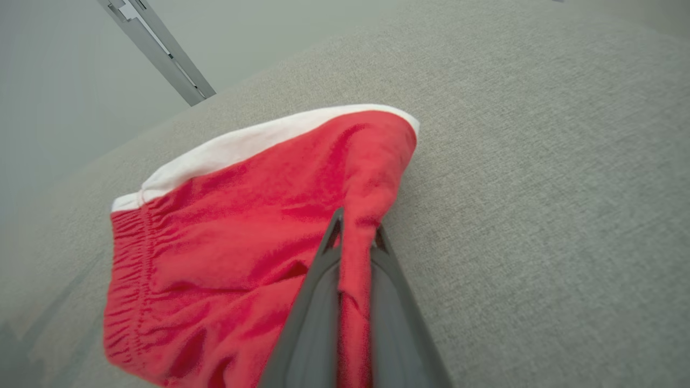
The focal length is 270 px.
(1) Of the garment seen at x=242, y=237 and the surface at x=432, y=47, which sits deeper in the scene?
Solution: the surface at x=432, y=47
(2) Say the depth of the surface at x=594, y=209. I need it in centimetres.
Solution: about 11.7 centimetres
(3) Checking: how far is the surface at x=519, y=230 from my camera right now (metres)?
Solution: about 0.123 metres
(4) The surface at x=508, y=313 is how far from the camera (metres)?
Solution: about 0.106 metres
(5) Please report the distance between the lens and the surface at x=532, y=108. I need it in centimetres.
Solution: about 16.2 centimetres
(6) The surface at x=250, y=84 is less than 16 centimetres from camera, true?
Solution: no
